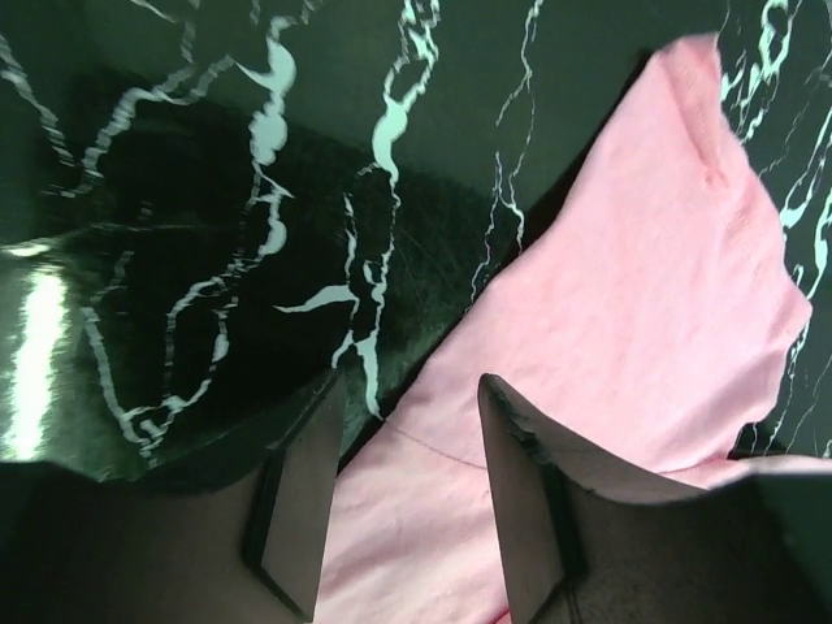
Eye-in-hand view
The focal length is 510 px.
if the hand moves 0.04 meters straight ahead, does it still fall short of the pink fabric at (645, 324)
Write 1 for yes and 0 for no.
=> 1
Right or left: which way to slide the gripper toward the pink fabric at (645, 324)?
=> right
